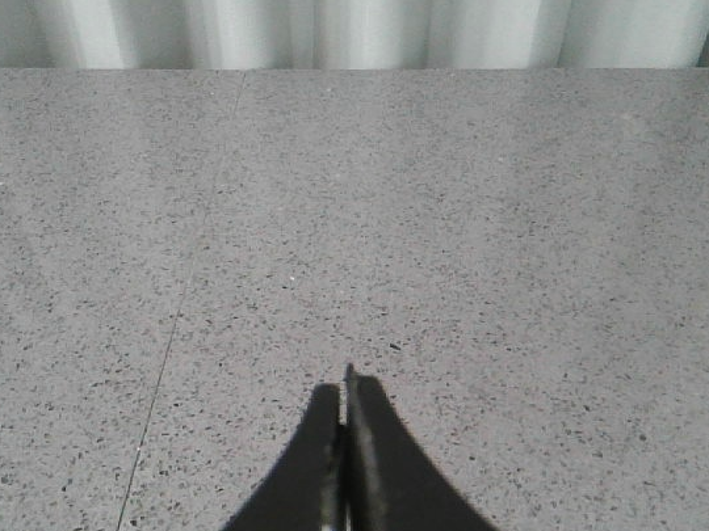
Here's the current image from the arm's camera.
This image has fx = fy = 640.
Q1. Depth comparison between the point at (x=402, y=218) and the point at (x=521, y=26): which is farther?
A1. point at (x=521, y=26)

Q2. Quick check: how far is the point at (x=563, y=39) from the point at (x=177, y=513)? I need it in cm.
A2. 57.0

Q3. Is the separation between the point at (x=563, y=39) and the camera under 100 cm?
A3. yes

Q4. Find the depth of the point at (x=64, y=25). I need it in cm.
A4. 60.5

